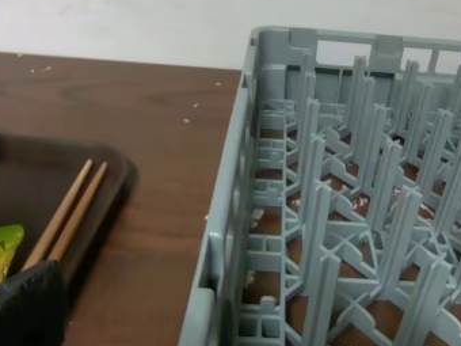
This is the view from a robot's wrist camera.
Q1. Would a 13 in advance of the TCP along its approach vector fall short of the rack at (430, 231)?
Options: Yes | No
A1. No

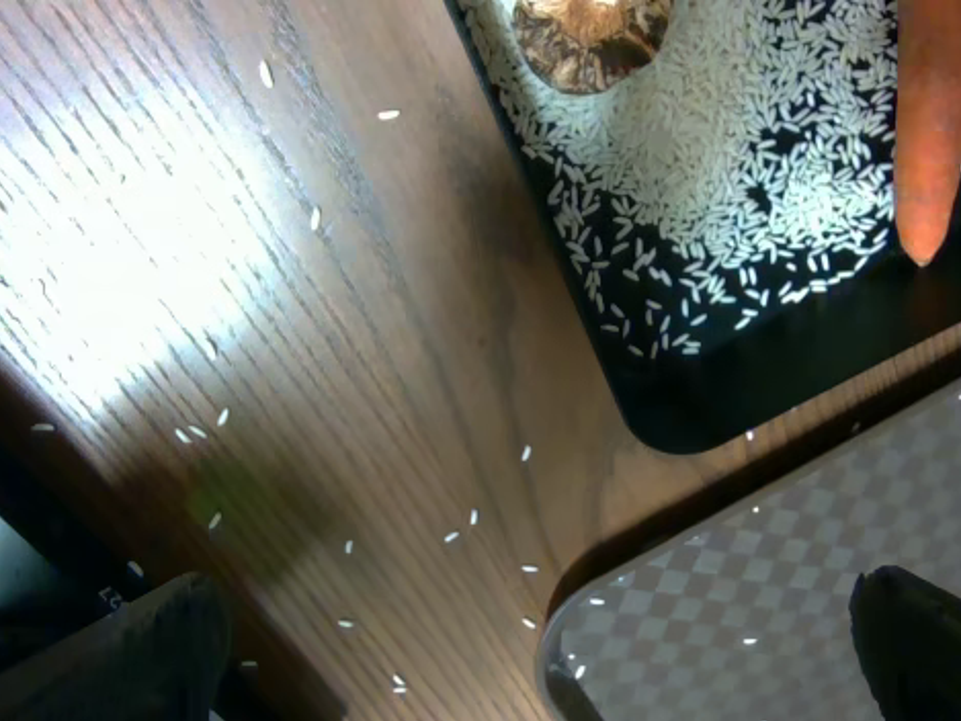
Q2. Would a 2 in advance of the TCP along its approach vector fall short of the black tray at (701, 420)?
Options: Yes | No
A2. Yes

